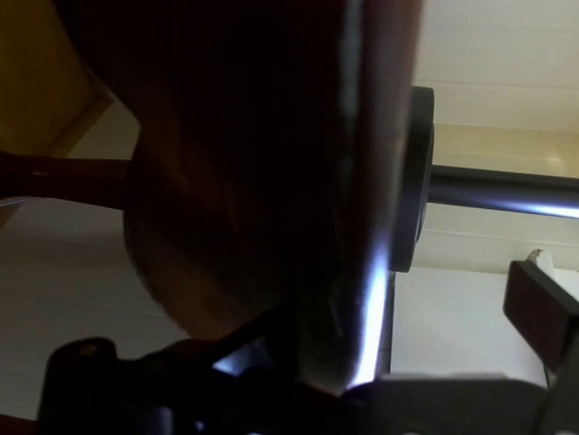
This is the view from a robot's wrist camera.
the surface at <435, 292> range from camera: 18.5 inches
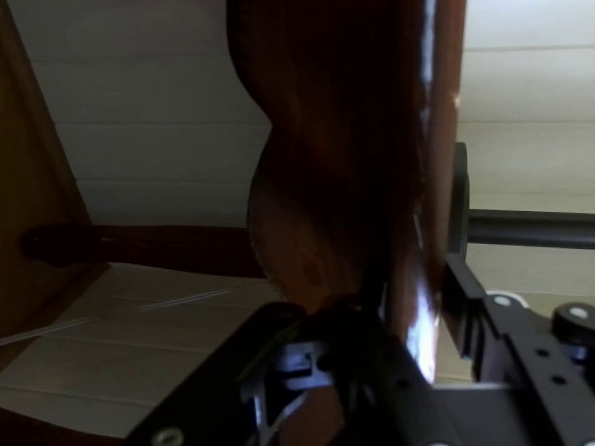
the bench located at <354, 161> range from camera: 5.5 inches
